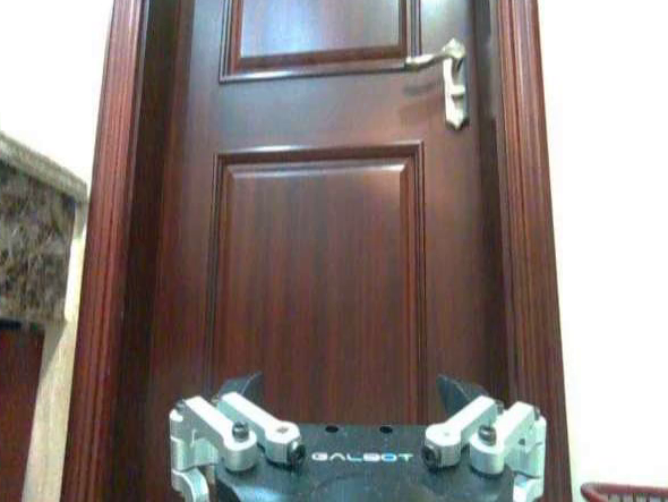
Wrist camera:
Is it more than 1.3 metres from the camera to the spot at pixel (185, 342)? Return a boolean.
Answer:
False
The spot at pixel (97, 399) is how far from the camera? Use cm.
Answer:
63.7
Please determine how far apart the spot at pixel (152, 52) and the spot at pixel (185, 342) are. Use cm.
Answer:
46.8
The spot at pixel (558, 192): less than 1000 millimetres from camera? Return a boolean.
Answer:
True
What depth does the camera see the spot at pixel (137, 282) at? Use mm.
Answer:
718
